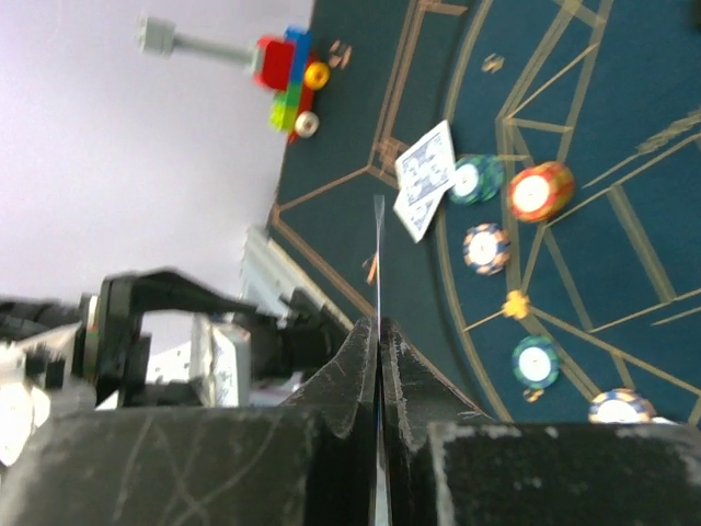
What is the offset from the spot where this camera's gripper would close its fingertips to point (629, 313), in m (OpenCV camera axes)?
(0.185, 0.007, 0.168)

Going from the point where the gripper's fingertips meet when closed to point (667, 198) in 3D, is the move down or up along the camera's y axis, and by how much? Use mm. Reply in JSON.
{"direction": "up", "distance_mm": 70}

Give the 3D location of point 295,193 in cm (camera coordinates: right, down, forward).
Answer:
(-8.1, -10.3, 71.5)

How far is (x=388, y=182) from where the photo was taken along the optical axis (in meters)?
0.53

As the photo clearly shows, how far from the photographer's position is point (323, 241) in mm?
652

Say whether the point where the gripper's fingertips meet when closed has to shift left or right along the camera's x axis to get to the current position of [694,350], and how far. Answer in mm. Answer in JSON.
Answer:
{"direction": "right", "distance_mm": 209}

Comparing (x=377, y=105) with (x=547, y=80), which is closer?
(x=547, y=80)

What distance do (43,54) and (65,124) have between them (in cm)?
8.3

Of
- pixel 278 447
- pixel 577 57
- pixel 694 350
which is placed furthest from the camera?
pixel 577 57

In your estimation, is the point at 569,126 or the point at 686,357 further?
the point at 569,126

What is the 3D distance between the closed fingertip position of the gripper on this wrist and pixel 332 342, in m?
0.48

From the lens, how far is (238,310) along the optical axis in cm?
37.8

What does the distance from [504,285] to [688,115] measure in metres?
0.18

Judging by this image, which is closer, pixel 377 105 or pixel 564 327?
pixel 564 327

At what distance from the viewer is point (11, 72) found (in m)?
0.58

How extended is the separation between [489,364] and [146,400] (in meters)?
0.28

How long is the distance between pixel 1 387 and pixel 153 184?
0.53 meters

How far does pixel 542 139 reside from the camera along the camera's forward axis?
0.37m

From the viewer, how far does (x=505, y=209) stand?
0.40 meters

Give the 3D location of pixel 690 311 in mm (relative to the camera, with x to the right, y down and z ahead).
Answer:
(216, 31, 284)

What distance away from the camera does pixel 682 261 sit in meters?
0.29

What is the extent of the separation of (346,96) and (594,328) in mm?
409

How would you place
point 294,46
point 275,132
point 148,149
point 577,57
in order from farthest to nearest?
point 275,132
point 148,149
point 294,46
point 577,57

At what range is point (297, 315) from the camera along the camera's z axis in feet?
2.26

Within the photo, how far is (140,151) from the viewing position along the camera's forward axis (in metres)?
0.69

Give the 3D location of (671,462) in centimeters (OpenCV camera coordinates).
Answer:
(2.2, 1.4, 3.1)
